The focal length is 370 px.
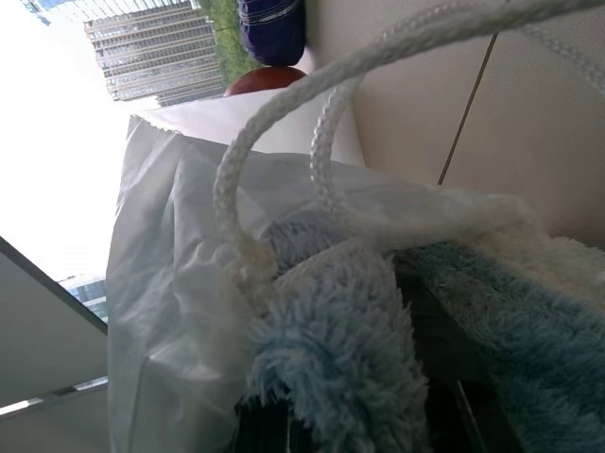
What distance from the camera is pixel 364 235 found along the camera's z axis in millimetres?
72

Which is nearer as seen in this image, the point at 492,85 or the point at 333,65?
the point at 333,65

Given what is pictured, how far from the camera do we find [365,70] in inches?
2.44

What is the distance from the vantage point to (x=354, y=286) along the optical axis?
0.198 feet

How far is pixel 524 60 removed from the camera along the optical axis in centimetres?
14.2

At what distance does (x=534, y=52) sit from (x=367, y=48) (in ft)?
0.373

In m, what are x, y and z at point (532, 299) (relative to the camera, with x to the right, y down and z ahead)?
(0.048, 0.014, 0.073)

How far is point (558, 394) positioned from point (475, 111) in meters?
0.150

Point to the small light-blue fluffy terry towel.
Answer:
(350, 350)

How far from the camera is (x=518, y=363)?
0.222 ft

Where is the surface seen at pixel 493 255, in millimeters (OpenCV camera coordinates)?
(45, 6, 83)

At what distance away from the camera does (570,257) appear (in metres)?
0.082

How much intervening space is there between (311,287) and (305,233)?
0.014m

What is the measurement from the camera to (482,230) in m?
0.087

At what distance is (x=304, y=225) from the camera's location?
72mm

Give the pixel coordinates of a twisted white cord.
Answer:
(322,142)

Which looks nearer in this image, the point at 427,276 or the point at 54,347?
the point at 427,276

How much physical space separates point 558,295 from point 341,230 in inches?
1.74

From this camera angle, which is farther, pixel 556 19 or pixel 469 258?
pixel 556 19
